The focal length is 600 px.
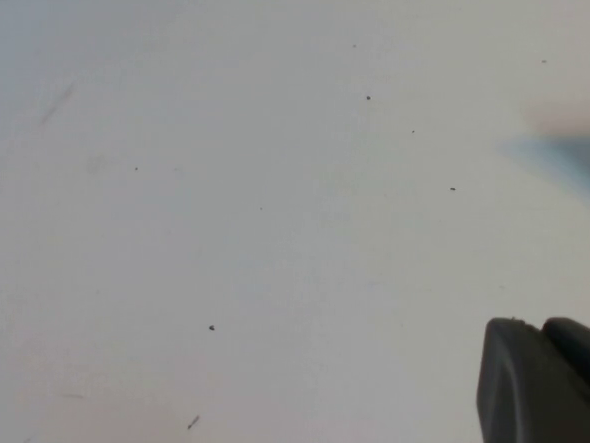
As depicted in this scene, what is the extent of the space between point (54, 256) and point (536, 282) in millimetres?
242

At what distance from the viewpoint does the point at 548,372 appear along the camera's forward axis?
0.082 meters

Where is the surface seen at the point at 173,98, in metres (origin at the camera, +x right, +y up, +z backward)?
(-0.083, 0.084, -0.419)

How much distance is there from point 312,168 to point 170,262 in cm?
10.4

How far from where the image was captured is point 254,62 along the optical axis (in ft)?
1.477

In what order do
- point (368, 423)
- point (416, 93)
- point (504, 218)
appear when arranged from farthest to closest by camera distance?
1. point (416, 93)
2. point (504, 218)
3. point (368, 423)

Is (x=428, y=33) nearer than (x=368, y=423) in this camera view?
No

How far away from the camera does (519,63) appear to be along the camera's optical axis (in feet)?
1.406

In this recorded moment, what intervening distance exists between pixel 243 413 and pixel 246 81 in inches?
10.12

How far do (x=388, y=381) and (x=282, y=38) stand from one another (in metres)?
0.310

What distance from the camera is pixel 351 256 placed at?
12.10 inches

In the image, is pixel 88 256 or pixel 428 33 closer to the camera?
pixel 88 256

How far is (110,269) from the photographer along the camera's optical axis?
312mm

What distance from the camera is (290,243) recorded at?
0.317m

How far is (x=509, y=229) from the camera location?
310 millimetres

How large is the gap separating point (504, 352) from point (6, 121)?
1.288 ft

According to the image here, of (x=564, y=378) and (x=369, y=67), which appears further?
(x=369, y=67)

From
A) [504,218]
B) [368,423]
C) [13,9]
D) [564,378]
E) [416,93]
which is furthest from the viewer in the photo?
[13,9]

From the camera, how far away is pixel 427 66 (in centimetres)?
43.6

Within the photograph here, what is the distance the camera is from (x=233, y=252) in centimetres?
31.5

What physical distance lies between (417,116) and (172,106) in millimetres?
164

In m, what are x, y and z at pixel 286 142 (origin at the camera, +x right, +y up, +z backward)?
(-0.005, 0.050, -0.381)

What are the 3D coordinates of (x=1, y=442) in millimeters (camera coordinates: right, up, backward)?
(-121, -91, -250)
